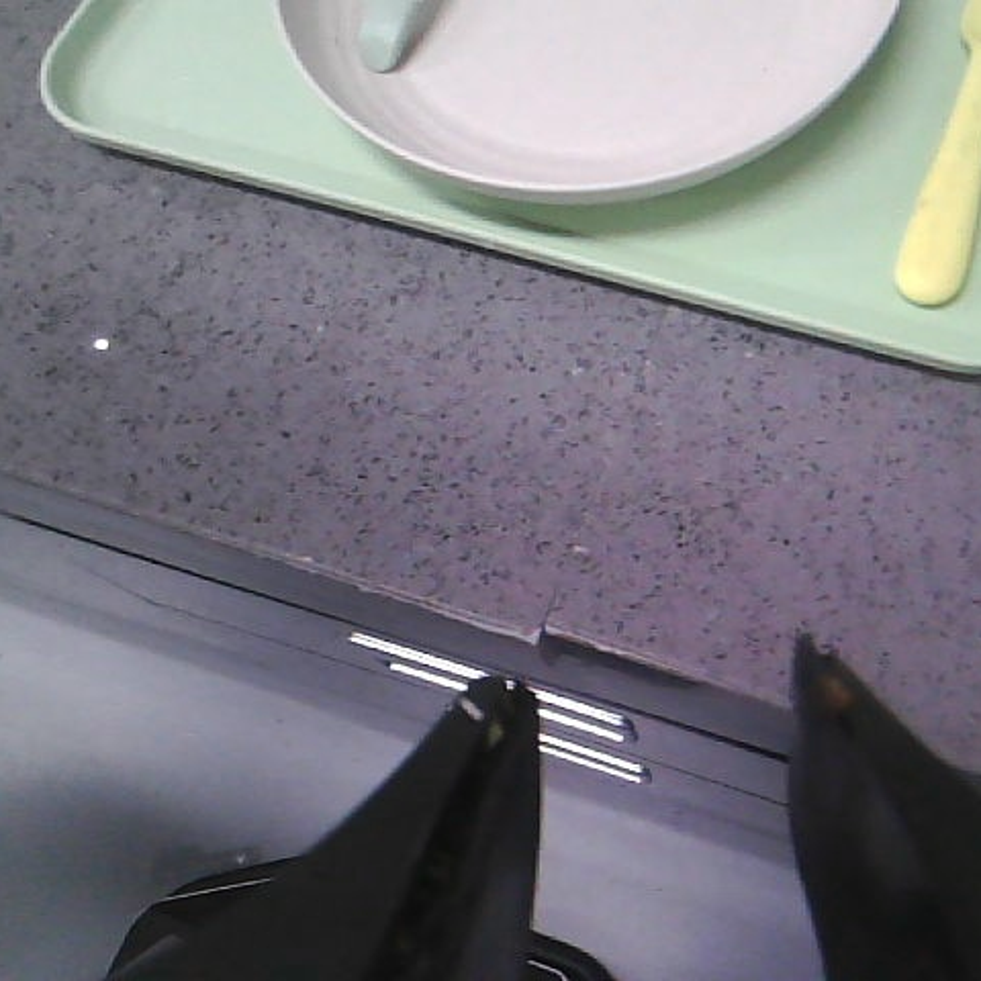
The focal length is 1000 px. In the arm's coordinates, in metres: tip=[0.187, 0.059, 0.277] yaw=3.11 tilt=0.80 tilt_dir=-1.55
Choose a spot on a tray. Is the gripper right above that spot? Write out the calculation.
Tray: pixel (189, 82)
Spot straight below the gripper: (725, 914)
Error right in the image ≈ -0.179 m
Error up in the image ≈ 0.269 m
Image right, in the arm's axes = (cos(yaw), sin(yaw)) = (cos(3.11), sin(3.11)) = (-1.000, 0.032)
Image up, in the arm's axes = (-sin(yaw), cos(yaw)) = (-0.032, -1.000)
Move = error right * image right + error up * image up = -0.179 * (-1.000, 0.032) + 0.269 * (-0.032, -1.000) = (0.170, -0.275) m
Target = tip + move = (0.187, 0.059) + (0.170, -0.275) = (0.357, -0.216) m
Distance to move = sqrt(0.170^2 + (-0.275)^2) = 0.323 m
Lined up (within 0.02 m)? 0.323 >= 0.02, so no
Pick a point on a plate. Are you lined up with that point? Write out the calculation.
Plate: pixel (530, 101)
Spot straight below the gripper: (725, 914)
Error right in the image ≈ -0.051 m
Error up in the image ≈ 0.253 m
Image right, in the arm's axes = (cos(yaw), sin(yaw)) = (cos(3.11), sin(3.11)) = (-1.000, 0.032)
Image up, in the arm's axes = (-sin(yaw), cos(yaw)) = (-0.032, -1.000)
Move = error right * image right + error up * image up = -0.051 * (-1.000, 0.032) + 0.253 * (-0.032, -1.000) = (0.043, -0.255) m
Target = tip + move = (0.187, 0.059) + (0.043, -0.255) = (0.230, -0.196) m
Distance to move = sqrt(0.043^2 + (-0.255)^2) = 0.259 m
Lined up (within 0.02 m)? 0.259 >= 0.02, so no
